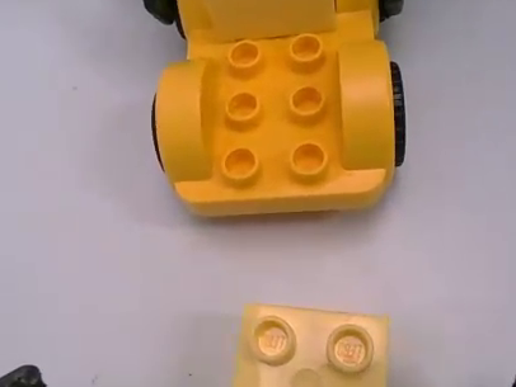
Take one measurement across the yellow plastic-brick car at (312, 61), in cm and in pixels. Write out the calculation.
Actual size ≈ 5.2 cm
Endpoints: (182, 61), (389, 61)
Size in the image = 389 - 182 = 207 px
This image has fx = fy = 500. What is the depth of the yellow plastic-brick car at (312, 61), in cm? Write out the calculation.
Depth = focal length · actual size / size in the image = 500 · 5.2 / 207 = 12.6 cm
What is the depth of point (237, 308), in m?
0.129
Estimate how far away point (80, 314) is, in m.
0.134
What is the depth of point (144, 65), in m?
0.163
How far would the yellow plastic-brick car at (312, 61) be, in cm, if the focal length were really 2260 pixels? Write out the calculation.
Depth = focal length · actual size / size in the image = 2260 · 5.2 / 207 = 56.8 cm
